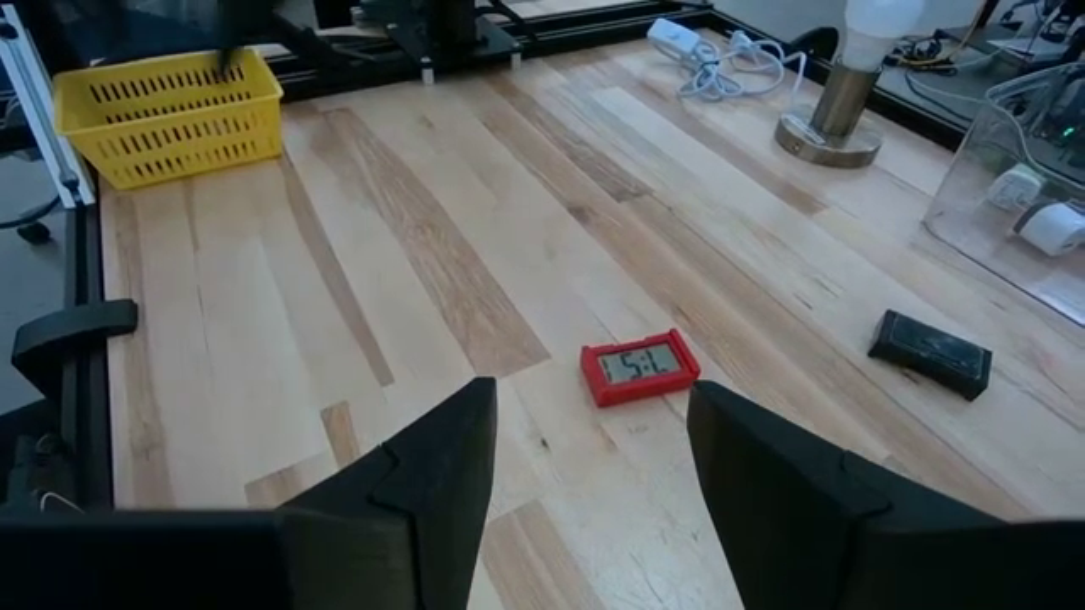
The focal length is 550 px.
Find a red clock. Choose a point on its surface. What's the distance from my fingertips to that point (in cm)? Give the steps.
Where the fingertips would meet: at (597, 402), depth ≈ 10.9 cm
Red clock: at (641, 370), depth ≈ 31.4 cm
Ahead = object depth - fingertip depth = 31.4 - 10.9 = 20.5 cm
Right of the fingertips ≈ 4.5 cm
Down from the fingertips ≈ 1.7 cm
Straight-line distance = √(ahead² + right² + down²) = √(20.5² + 4.5² + 1.7²) = 21.1 cm
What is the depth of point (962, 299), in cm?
38.9
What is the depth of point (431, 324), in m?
0.35
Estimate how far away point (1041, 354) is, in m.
0.35
